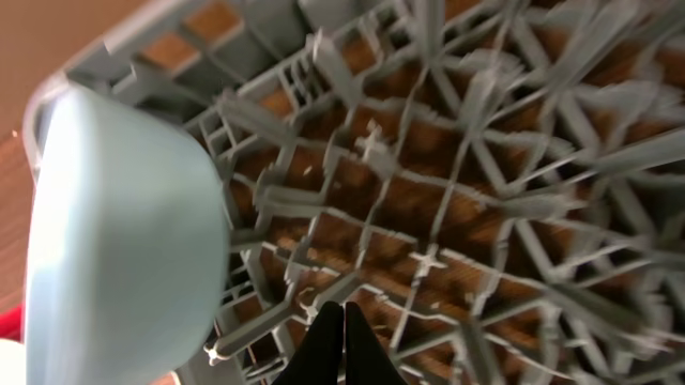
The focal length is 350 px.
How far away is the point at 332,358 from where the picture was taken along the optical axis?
6.9 centimetres

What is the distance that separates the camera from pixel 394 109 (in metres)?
0.221

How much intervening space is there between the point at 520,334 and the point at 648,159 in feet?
0.351

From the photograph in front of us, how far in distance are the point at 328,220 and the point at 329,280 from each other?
0.130 ft

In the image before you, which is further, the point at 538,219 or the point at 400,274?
the point at 400,274

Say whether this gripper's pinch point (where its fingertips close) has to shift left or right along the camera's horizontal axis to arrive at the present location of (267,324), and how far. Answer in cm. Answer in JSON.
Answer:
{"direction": "left", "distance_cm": 4.5}

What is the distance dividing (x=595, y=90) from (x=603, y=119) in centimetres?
1.6

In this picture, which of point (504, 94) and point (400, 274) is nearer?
point (504, 94)

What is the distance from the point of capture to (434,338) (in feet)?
0.662

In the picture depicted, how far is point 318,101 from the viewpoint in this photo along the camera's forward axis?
9.16 inches

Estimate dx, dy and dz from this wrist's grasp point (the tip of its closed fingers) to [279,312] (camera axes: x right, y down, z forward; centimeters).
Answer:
(-3.8, 4.4, 13.1)

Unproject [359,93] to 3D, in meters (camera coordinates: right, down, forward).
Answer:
(0.013, -0.062, 0.219)

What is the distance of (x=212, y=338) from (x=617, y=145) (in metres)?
0.268

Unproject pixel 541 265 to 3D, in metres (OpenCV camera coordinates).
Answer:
(0.110, 0.041, 0.188)

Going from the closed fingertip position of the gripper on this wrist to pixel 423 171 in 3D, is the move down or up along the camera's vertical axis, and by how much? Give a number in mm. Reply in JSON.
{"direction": "up", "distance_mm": 47}

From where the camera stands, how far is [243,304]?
0.789 ft

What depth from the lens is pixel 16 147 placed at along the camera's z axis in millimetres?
328

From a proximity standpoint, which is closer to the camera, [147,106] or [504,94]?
[504,94]

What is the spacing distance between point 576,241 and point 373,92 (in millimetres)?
146

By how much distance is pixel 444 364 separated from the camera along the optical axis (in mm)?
202

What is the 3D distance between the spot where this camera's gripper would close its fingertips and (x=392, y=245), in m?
0.131

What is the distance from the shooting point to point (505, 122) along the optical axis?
0.202 metres

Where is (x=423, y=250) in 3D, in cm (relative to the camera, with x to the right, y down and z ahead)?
(5.2, 3.7, 21.4)

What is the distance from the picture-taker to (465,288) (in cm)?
20.3

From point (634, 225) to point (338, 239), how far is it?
162 mm
